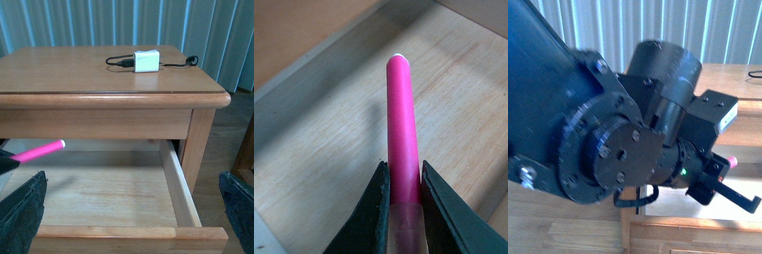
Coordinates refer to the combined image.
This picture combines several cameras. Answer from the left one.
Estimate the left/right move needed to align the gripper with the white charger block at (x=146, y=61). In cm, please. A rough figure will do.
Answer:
right by 6 cm
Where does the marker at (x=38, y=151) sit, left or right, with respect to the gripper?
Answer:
left
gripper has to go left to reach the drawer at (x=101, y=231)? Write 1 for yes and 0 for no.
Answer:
1
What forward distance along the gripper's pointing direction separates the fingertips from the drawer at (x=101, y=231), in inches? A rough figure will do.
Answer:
3 in
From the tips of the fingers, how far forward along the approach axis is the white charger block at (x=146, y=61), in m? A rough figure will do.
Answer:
0.33 m
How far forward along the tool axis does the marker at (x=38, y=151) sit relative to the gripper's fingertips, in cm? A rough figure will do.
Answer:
18 cm
